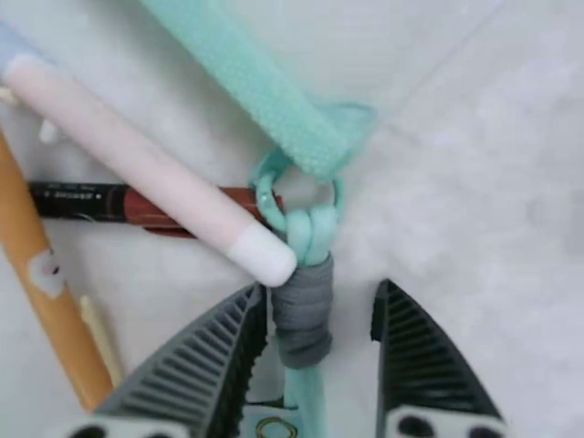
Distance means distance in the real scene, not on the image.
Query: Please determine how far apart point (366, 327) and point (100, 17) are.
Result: about 0.114 m
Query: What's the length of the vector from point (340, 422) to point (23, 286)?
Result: about 0.109 m
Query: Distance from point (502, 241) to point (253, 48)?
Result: about 0.083 m
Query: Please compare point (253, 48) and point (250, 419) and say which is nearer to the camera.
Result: point (253, 48)
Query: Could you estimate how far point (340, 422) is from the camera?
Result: about 0.143 m
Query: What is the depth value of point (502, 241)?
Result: about 0.115 m
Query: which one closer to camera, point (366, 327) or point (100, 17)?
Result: point (100, 17)
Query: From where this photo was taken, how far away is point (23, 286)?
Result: about 0.115 m
